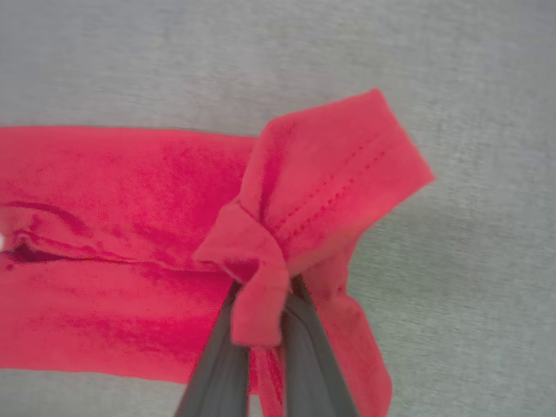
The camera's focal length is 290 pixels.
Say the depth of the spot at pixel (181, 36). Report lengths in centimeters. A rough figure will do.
Around 16 cm.

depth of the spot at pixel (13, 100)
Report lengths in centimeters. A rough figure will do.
The spot at pixel (13, 100) sits about 16 cm away.

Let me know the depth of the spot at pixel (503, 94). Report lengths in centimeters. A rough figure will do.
The depth is 15 cm.

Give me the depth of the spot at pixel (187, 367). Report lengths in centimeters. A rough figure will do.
It's roughly 15 cm from the lens.

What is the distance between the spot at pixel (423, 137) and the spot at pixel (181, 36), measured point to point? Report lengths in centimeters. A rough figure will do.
Approximately 14 cm.

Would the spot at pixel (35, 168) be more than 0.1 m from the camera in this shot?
yes

